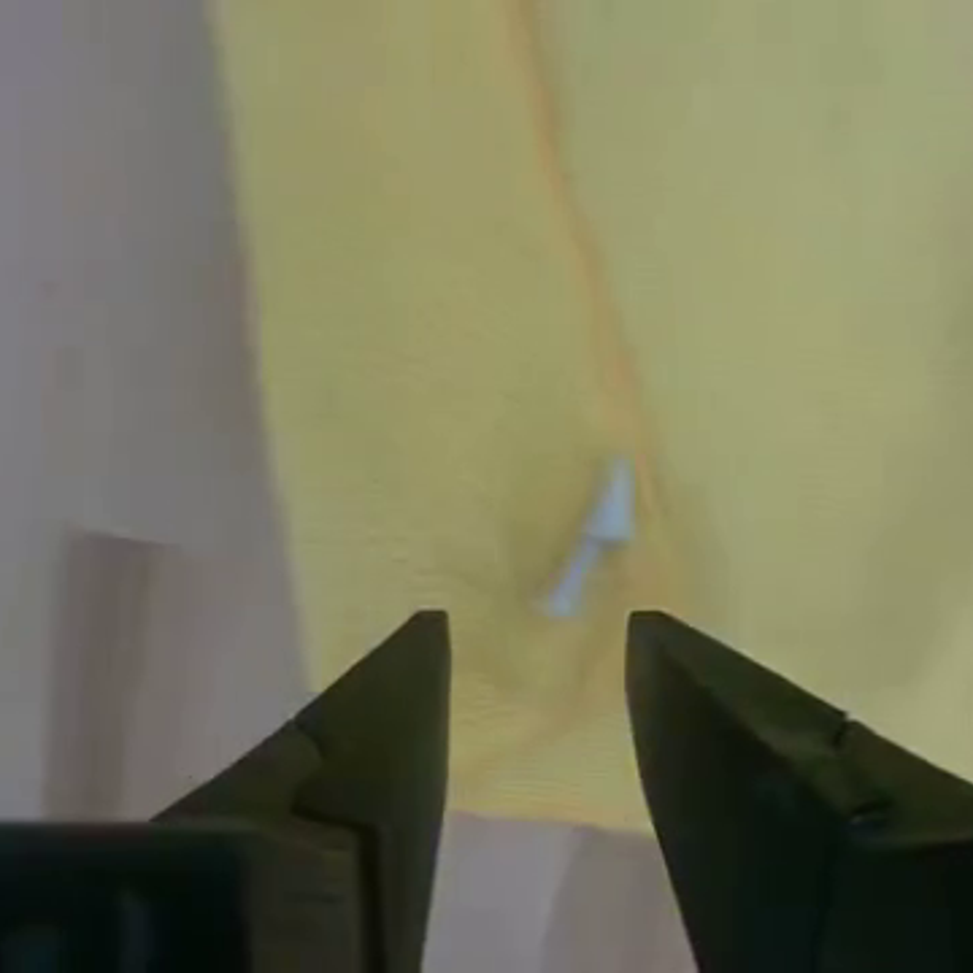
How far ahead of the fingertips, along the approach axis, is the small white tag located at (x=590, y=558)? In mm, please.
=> 85
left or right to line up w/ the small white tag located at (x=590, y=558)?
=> right
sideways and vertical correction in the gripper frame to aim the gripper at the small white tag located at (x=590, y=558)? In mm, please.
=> 20 right, then 28 down
